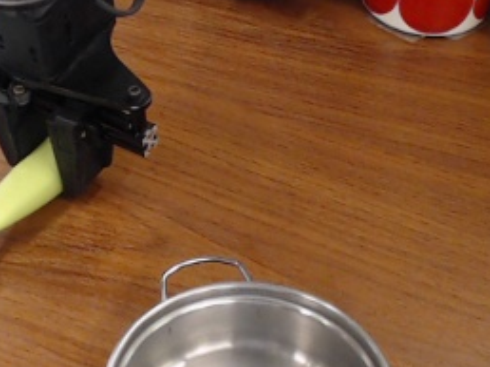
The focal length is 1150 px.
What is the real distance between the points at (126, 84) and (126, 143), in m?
0.026
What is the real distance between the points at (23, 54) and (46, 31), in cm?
1.8
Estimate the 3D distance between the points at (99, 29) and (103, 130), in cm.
4.0
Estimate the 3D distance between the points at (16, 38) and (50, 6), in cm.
2.2
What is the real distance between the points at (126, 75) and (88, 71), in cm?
1.5
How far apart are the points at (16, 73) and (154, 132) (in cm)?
5.9
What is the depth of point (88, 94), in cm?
44.1
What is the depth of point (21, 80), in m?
0.450
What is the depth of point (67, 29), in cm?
43.9
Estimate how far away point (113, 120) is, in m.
0.456
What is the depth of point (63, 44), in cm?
44.1
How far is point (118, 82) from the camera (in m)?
0.443
